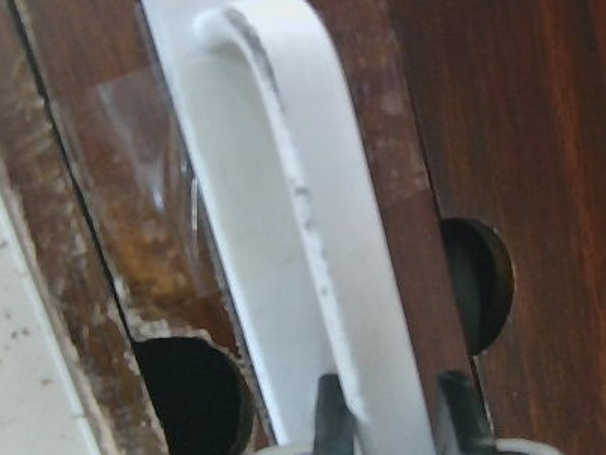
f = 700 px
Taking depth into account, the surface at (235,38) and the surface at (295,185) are 2.9 cm apart.
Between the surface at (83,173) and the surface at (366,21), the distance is 7.2 cm.
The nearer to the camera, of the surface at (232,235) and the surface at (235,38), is the surface at (235,38).
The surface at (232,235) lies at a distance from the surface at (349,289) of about 3.2 cm.
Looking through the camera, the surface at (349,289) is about 12.8 cm away.
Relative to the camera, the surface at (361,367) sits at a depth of 13.0 cm.
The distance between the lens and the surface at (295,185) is 12.3 cm.
